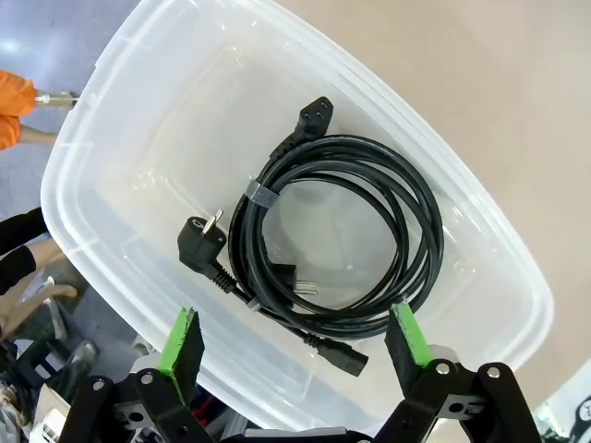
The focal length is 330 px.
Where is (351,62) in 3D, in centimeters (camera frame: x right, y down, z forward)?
(2.8, -8.1, 15.0)

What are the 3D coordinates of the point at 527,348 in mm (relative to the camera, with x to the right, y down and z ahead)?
(155, 81, 174)

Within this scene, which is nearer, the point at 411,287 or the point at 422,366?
the point at 422,366

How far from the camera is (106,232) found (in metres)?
0.232

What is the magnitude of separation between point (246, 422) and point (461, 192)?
1.347m

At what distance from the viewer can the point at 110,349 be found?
1.547 meters

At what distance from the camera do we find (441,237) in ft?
0.755

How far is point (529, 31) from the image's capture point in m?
0.215

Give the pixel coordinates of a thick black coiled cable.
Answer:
[336,239]

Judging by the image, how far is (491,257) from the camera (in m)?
0.277

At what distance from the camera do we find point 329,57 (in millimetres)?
152

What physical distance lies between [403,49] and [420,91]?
0.129ft

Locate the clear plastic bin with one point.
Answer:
(120, 102)

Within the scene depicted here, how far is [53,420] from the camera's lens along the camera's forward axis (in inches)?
27.10

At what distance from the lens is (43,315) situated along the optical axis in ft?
4.702

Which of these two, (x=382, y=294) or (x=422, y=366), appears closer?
(x=422, y=366)

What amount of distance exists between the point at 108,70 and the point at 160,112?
8.0 centimetres

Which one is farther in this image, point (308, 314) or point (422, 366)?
point (308, 314)

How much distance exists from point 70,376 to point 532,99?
6.415ft
